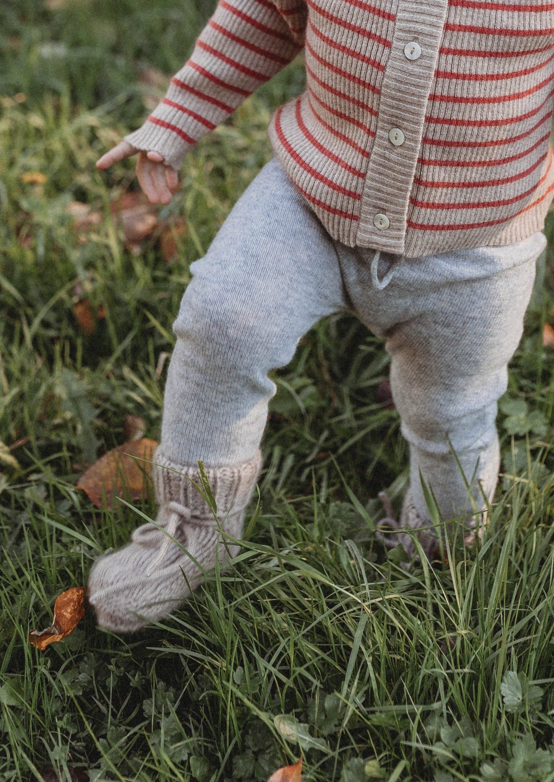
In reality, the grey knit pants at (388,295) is 23.6 cm wide.
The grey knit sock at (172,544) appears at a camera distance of 92.7 cm.
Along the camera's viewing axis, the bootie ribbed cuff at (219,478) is 91.1 cm out.
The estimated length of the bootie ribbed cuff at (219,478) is 7.3 cm.
